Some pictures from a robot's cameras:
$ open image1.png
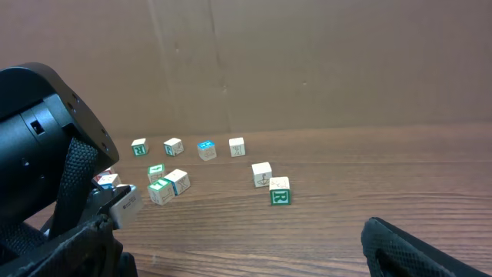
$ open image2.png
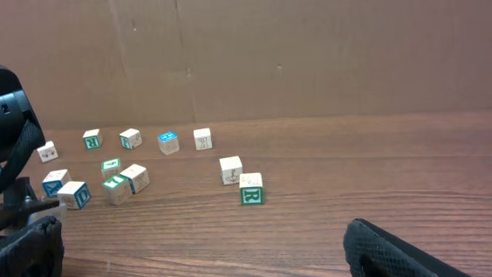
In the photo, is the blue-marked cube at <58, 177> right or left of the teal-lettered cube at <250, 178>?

left

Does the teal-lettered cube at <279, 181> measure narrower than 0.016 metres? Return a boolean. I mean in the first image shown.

false

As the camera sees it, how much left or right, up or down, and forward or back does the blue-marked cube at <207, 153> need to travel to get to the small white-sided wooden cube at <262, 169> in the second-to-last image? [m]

right: 0.108 metres, then down: 0.020 metres, then back: 0.115 metres

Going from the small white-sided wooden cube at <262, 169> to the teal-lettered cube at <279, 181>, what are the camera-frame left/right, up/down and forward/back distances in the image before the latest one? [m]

right: 0.023 metres, then down: 0.014 metres, then back: 0.038 metres

